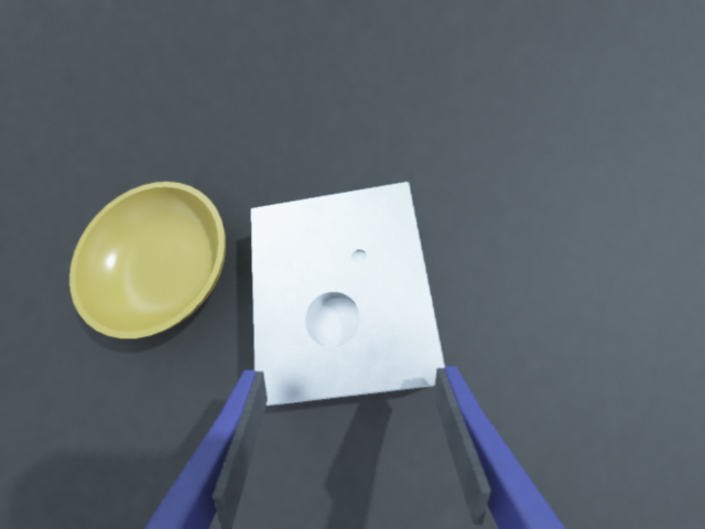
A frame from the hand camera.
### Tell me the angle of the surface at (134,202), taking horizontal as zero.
66 degrees

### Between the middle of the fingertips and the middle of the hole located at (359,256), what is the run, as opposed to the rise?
5 cm

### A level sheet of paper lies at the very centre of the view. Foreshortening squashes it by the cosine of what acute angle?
19 degrees

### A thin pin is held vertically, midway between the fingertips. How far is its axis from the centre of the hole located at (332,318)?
3 cm

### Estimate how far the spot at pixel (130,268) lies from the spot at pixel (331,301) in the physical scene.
12 cm

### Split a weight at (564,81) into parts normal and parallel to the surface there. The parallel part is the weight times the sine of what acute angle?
0 degrees

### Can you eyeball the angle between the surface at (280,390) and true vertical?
90 degrees

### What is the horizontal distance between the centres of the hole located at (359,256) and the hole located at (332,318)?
3 cm

